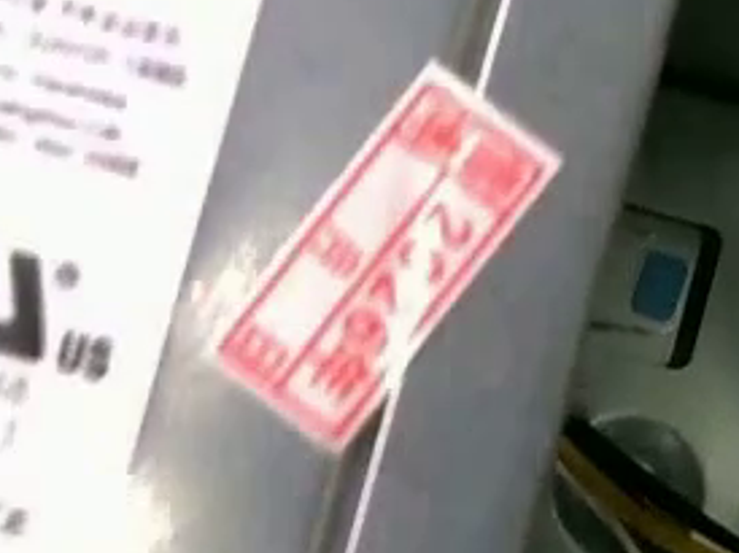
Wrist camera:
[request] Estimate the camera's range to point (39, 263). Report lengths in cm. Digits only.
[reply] 4.6
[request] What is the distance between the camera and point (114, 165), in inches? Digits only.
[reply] 1.8
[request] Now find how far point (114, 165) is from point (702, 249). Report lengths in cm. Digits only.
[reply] 16.1
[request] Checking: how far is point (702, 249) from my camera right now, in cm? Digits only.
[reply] 19.1
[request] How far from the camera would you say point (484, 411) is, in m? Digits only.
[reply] 0.042
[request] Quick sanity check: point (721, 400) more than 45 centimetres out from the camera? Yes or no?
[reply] no
